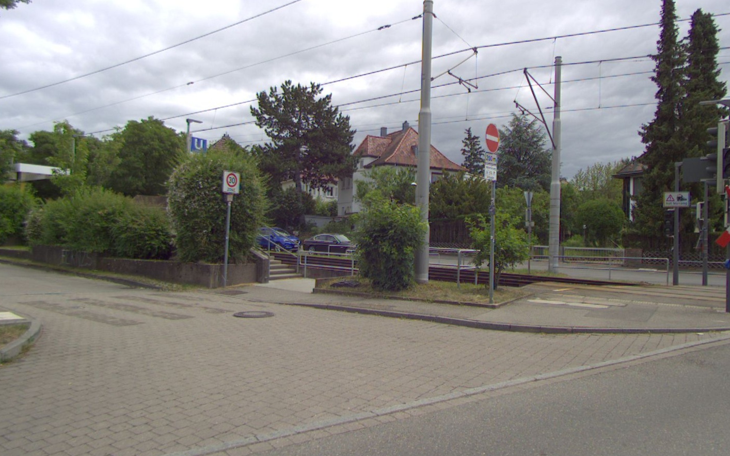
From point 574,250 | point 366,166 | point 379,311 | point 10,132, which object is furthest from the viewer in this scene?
point 366,166

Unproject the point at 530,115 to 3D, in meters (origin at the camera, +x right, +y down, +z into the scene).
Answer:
(18.62, -12.13, 57.50)

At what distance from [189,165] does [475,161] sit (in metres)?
46.6

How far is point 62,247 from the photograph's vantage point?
60.2ft

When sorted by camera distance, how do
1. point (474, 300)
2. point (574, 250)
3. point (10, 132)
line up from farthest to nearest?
point (574, 250), point (10, 132), point (474, 300)

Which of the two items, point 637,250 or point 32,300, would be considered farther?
point 637,250

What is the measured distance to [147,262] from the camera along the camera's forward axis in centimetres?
1562

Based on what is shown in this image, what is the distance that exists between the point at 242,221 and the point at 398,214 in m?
5.35

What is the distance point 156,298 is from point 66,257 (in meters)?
9.37

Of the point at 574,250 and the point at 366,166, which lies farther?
the point at 366,166

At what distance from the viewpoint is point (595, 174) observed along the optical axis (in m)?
58.7

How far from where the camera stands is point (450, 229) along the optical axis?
122 feet

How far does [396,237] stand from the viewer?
39.2 feet

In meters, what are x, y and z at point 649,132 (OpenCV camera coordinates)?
(16.51, -5.36, 29.87)

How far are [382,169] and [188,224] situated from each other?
28.2 meters

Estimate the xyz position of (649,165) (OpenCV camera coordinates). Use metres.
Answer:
(16.33, -3.45, 29.62)

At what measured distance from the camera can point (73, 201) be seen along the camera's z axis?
18.6 metres

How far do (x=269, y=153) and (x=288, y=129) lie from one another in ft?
19.2

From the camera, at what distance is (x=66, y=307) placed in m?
9.61

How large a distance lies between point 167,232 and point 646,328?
14.7 metres

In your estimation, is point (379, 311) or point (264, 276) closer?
point (379, 311)

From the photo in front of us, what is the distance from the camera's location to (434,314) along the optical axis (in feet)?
30.7

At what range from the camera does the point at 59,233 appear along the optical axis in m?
19.1
